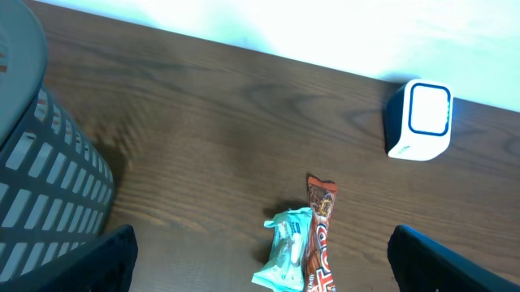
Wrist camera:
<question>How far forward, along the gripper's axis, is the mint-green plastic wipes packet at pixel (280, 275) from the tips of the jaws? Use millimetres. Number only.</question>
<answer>166</answer>
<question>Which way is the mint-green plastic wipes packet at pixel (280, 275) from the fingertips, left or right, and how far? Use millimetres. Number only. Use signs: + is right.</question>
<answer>+25</answer>
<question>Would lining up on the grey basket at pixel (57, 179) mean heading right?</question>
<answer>no</answer>
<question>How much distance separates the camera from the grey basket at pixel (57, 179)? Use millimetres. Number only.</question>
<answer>226</answer>
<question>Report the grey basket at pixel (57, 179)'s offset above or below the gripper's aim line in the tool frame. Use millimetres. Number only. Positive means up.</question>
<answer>-53</answer>
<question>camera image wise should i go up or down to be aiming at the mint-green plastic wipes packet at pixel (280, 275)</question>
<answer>down</answer>
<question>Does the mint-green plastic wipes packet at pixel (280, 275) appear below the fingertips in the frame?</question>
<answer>yes</answer>
